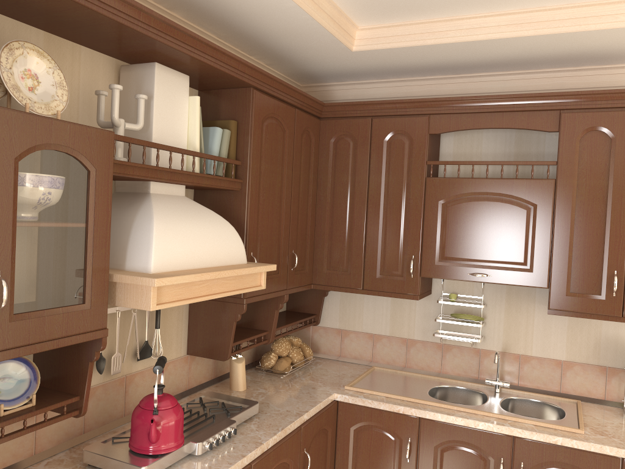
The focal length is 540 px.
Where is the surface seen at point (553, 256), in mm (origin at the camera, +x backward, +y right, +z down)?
(-2505, 1115, 103)

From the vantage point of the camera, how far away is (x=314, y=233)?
3.00 meters

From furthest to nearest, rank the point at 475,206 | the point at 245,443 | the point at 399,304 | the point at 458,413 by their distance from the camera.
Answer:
1. the point at 399,304
2. the point at 475,206
3. the point at 458,413
4. the point at 245,443

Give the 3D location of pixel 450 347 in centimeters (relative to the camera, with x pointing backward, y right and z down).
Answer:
(-300, 76, 62)

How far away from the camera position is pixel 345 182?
2.94 meters

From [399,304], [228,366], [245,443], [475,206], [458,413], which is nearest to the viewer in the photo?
[245,443]

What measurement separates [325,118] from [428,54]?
667 millimetres

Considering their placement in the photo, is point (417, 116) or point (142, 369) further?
point (417, 116)

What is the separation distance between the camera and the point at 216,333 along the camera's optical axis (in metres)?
2.44

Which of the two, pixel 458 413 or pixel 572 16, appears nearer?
pixel 572 16

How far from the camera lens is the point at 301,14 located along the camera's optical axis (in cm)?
218

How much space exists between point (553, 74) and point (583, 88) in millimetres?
161

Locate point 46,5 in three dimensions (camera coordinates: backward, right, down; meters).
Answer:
(-1.52, -0.75, -0.64)

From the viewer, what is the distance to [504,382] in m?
2.76

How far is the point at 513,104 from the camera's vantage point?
257cm

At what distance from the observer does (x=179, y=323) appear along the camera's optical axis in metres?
2.45

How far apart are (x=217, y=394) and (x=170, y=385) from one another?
22cm

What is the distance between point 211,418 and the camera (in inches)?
83.0

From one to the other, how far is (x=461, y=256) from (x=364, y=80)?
119cm

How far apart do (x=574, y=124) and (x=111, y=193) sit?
202 centimetres

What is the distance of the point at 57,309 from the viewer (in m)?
1.49

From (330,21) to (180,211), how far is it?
107 cm
